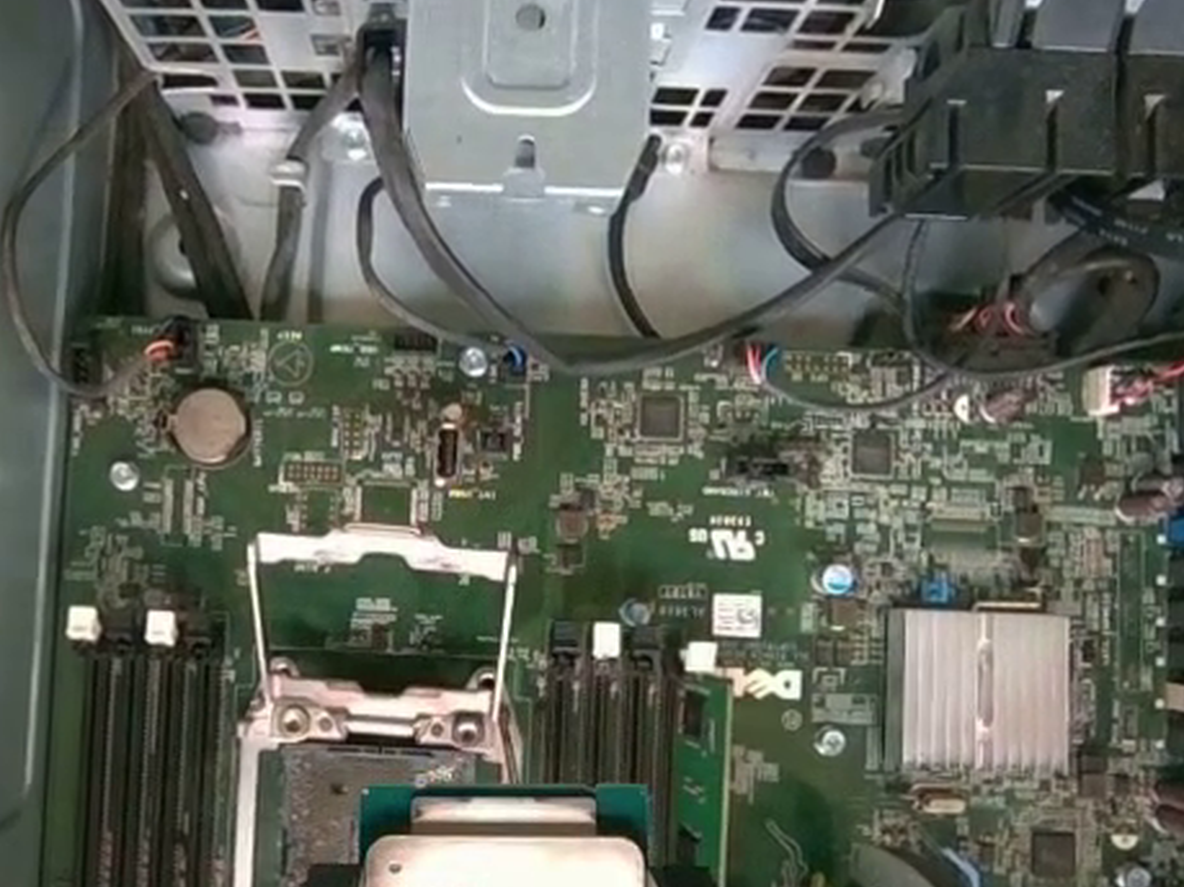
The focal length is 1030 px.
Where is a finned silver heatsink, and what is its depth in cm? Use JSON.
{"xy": [976, 676], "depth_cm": 26.5}
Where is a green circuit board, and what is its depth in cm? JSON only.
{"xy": [671, 506], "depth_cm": 27.9}
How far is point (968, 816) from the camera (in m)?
0.273
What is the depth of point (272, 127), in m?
0.302
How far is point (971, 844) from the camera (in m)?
0.273
